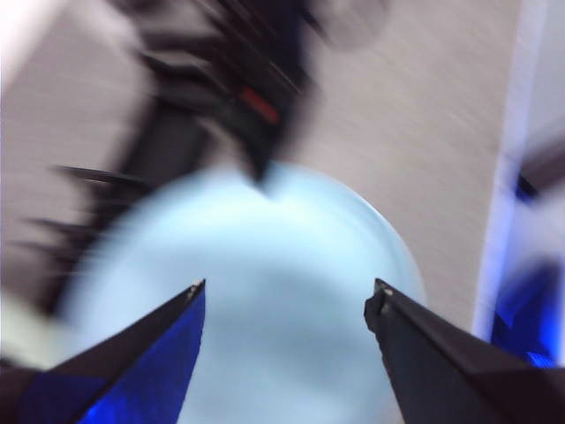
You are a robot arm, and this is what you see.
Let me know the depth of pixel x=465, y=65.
14.5 inches
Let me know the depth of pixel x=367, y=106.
15.1 inches
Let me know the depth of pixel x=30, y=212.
19.6 inches
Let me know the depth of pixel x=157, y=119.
18.6 inches
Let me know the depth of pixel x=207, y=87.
17.3 inches
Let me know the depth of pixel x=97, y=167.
19.1 inches
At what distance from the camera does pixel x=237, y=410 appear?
10.8 inches
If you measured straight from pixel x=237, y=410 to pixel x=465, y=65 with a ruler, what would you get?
13.6 inches
